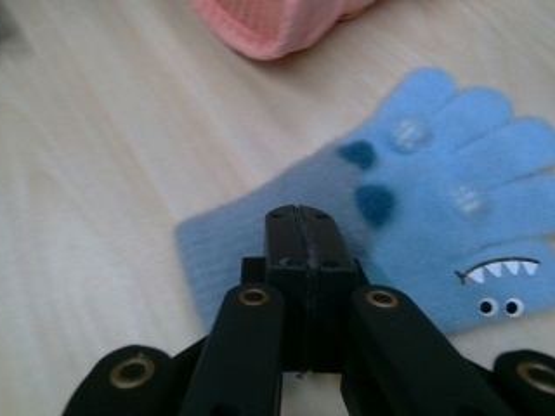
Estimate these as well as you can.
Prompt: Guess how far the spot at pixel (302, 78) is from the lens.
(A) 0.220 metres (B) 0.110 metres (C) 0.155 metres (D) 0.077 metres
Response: C

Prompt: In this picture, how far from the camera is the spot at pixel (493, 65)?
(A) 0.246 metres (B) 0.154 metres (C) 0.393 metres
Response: B

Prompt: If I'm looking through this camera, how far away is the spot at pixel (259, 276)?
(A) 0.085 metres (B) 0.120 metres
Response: A

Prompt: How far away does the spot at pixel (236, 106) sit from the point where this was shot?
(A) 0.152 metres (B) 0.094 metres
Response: A

